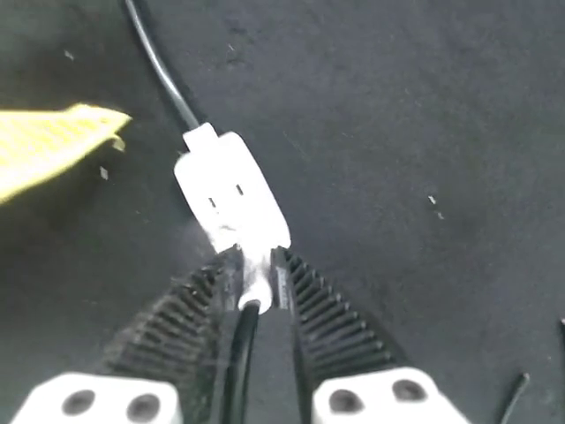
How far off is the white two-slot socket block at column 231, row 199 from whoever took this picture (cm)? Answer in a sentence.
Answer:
Seen from the camera, the white two-slot socket block at column 231, row 199 lies at a depth of 15.4 cm.
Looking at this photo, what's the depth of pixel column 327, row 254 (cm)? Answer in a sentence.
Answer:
Pixel column 327, row 254 has a depth from the camera of 18.3 cm.
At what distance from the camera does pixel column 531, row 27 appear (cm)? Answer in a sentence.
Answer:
The range from the camera to pixel column 531, row 27 is 15.6 cm.
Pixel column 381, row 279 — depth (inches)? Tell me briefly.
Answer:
Pixel column 381, row 279 sits 7.5 in from the camera.
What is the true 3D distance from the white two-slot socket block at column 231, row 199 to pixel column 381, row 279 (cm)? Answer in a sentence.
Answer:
Measured point to point, the white two-slot socket block at column 231, row 199 and pixel column 381, row 279 are 8.5 cm apart.
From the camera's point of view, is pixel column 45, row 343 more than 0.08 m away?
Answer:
yes
